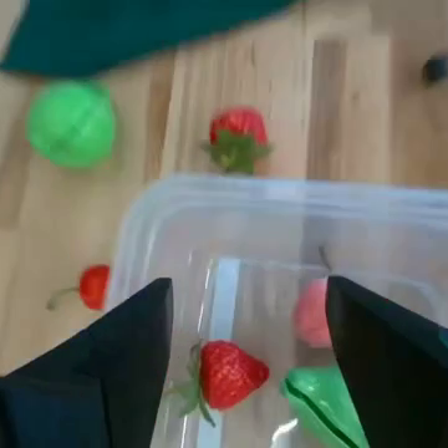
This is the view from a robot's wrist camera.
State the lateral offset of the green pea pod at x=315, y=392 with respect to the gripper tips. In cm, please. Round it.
Right 3 cm
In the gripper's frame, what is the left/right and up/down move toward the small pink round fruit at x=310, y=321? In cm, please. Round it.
Right 4 cm and down 6 cm
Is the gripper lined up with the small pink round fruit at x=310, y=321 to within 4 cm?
No
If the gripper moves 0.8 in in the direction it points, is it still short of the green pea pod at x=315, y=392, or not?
Yes
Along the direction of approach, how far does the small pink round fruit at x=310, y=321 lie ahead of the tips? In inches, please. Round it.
Around 3 in
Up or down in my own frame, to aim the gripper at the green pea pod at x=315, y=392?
Down
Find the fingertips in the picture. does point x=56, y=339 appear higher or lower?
Lower
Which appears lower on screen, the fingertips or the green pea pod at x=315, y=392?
The green pea pod at x=315, y=392
